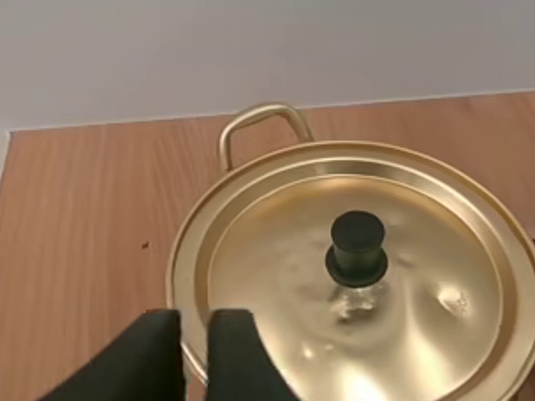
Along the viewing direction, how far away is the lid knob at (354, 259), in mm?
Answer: Its depth is about 294 millimeters.
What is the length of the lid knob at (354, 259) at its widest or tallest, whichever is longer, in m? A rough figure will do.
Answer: Around 0.03 meters, longest side.
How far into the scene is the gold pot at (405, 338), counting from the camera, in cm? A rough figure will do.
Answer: The gold pot at (405, 338) sits about 29 centimeters away.
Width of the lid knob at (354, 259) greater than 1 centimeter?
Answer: Yes.
